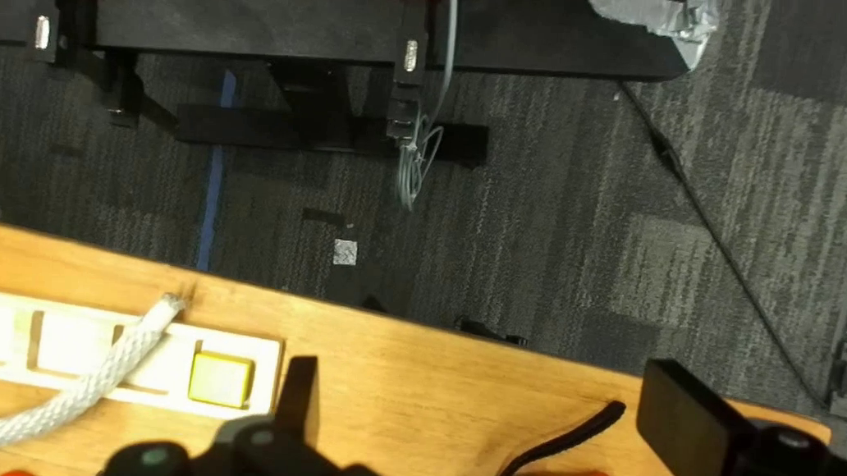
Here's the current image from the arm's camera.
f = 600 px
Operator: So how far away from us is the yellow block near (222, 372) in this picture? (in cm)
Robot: 36.7 cm
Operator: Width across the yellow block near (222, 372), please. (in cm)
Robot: 3.6 cm
